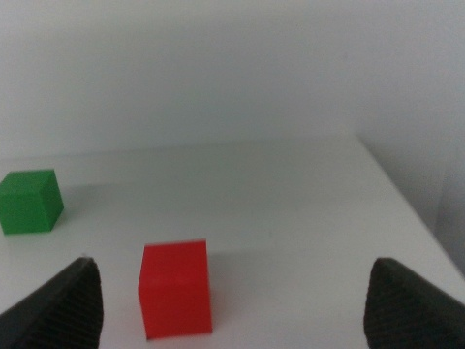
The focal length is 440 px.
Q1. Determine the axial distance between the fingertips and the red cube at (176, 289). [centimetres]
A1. approx. 15.8 cm

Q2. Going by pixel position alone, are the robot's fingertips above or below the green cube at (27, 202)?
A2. below

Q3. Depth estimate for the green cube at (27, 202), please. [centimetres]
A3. approx. 45.0 cm

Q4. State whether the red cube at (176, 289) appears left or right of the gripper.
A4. left

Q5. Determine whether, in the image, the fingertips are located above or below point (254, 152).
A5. below

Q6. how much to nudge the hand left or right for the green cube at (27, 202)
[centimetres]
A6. 19.5 cm left

